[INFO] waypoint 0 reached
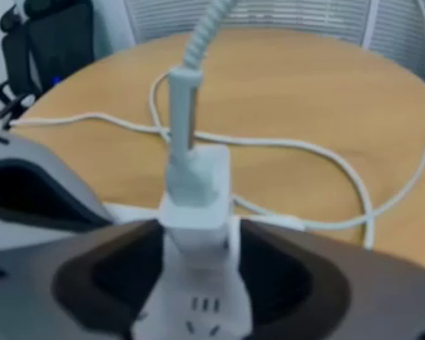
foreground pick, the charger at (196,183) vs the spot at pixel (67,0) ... the charger at (196,183)
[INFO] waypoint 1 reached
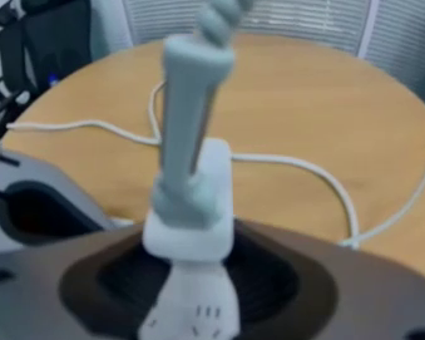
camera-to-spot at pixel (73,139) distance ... 26.1 cm
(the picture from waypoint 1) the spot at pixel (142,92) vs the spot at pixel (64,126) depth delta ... 6.6 cm
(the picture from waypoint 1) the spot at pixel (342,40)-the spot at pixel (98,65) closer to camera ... the spot at pixel (98,65)
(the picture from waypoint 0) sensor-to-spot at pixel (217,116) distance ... 25.3 cm
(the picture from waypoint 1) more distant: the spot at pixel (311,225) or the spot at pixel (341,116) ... the spot at pixel (341,116)
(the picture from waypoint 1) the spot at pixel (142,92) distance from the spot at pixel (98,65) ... 30.9 cm
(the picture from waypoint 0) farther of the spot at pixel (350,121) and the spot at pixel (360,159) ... the spot at pixel (350,121)
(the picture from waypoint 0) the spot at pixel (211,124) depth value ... 24.3 cm
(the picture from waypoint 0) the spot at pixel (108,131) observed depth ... 25.0 cm
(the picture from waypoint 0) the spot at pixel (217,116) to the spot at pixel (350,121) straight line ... 18.7 cm
